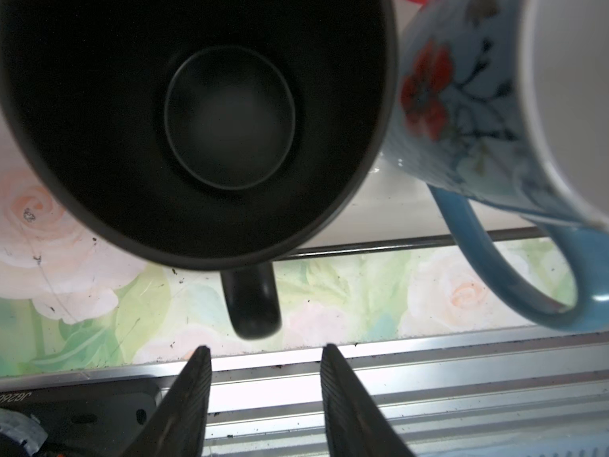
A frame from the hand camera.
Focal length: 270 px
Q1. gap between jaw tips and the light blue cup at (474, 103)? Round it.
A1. 0.09 metres

